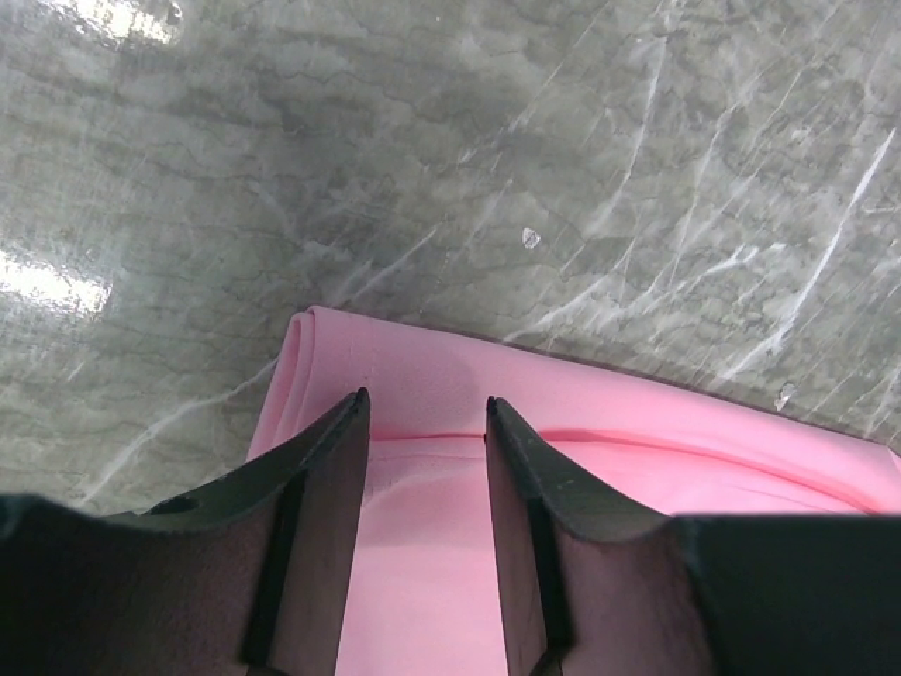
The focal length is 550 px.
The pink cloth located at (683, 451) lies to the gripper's right.
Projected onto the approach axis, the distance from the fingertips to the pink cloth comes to 3.9 cm.
